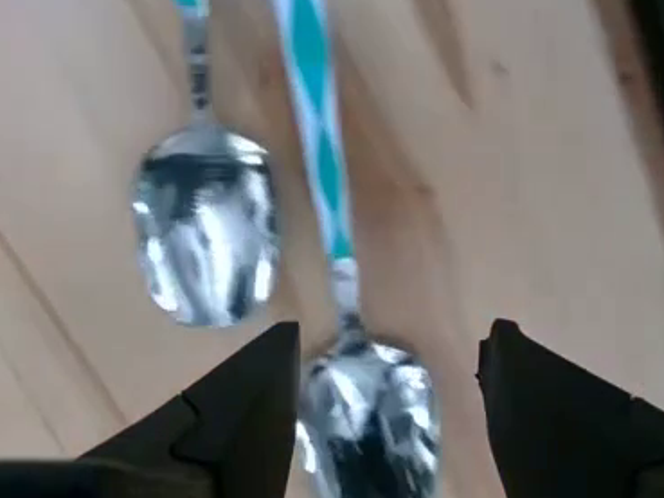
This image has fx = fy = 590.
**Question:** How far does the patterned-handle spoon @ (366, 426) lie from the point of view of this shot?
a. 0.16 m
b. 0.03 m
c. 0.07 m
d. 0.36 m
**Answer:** a

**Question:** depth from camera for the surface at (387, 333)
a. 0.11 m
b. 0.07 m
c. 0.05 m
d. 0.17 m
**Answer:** d

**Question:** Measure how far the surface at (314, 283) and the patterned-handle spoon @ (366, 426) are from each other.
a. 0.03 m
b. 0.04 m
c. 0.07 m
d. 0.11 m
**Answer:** b

